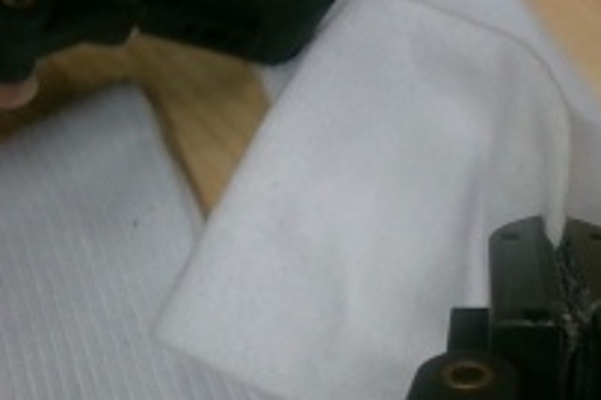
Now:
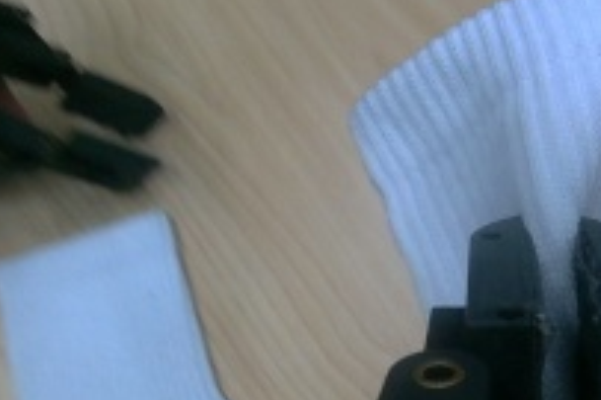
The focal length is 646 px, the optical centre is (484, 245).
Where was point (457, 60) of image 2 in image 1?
moved
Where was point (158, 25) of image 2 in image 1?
out of view
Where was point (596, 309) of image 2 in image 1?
on the gripper
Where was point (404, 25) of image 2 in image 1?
out of view
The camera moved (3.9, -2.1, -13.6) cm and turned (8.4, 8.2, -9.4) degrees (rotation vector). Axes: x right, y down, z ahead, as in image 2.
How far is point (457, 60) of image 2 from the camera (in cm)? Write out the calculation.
Same point in image 1: it moved, so can't triangulate
Depth ≈ 12.3 cm
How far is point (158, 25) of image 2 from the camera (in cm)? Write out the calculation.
Same point in image 1: out of view, so can't triangulate
Depth ≈ 35.4 cm
